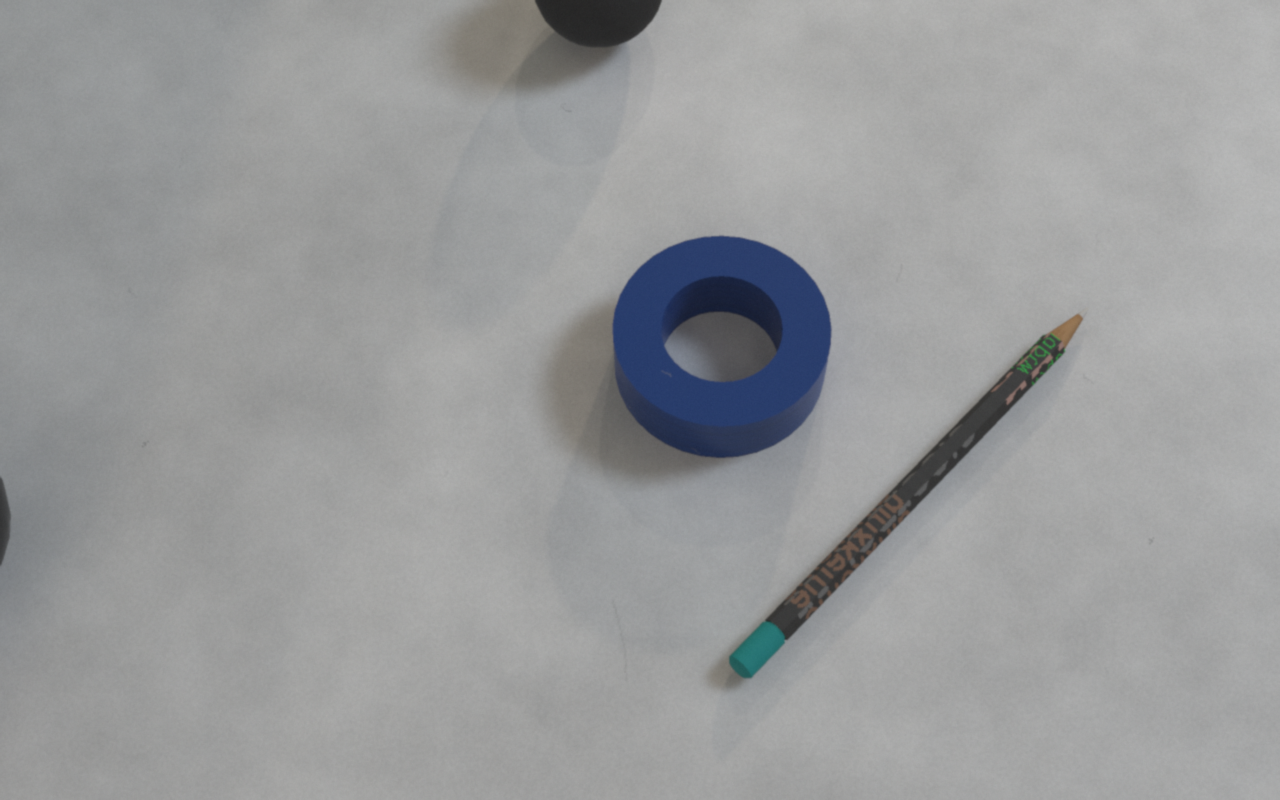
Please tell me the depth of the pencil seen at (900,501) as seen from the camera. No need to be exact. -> 412mm
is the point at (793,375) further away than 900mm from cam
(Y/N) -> N
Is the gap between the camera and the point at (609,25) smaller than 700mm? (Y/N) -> Y
